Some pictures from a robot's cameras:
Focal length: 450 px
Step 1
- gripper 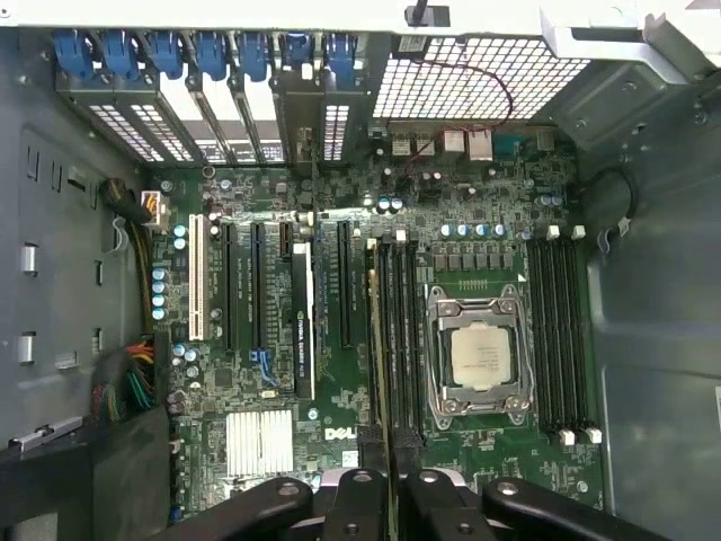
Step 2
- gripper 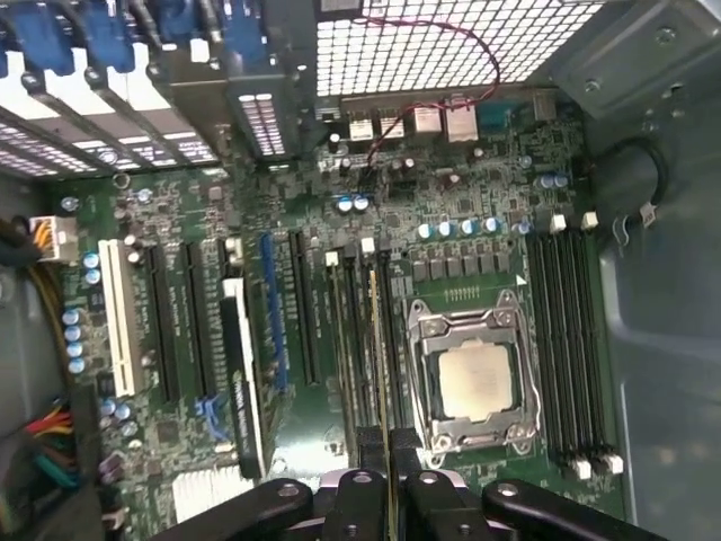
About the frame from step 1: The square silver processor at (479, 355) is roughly 4.5 cm across.
